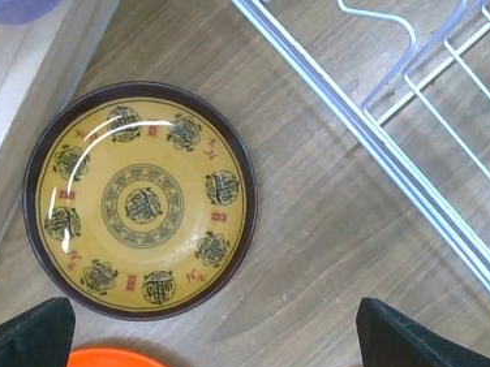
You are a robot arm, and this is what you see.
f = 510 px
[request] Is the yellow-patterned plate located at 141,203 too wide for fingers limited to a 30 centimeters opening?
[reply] no
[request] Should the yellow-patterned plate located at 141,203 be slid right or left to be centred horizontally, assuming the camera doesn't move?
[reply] right
